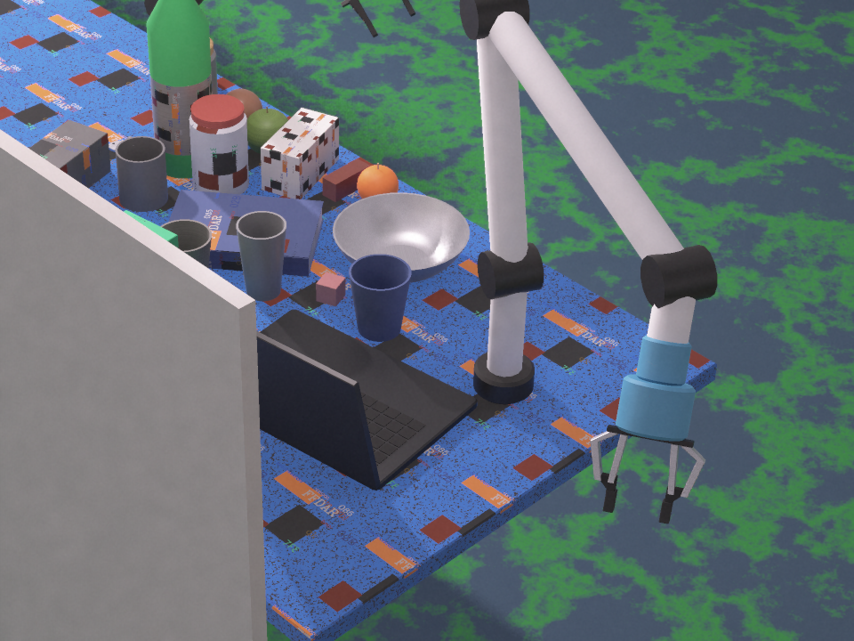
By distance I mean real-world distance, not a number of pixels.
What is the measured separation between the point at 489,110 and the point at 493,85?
0.03 meters

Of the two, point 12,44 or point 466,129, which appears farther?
point 466,129

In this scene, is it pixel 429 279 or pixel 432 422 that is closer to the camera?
pixel 432 422

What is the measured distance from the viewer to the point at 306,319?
2584 mm

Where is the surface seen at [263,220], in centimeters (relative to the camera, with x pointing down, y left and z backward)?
(-13.4, 21.9, -261.7)

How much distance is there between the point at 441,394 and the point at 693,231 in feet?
5.70

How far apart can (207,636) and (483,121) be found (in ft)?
2.23

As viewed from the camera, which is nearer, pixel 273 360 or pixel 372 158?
pixel 273 360

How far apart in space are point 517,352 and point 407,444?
0.606 feet

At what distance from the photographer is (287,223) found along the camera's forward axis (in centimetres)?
272.6

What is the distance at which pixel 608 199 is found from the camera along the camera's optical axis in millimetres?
2162

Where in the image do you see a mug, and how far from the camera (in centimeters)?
[141,174], 275.7 centimeters

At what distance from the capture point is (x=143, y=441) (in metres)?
2.03

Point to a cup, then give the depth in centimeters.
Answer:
(379, 295), 250.9 centimeters

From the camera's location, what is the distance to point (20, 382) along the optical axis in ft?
7.20

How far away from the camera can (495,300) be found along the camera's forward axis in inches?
94.44

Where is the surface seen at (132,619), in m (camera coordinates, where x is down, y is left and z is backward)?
(0.342, 0.337, -2.241)

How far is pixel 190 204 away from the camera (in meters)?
2.76

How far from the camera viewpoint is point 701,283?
83.29 inches
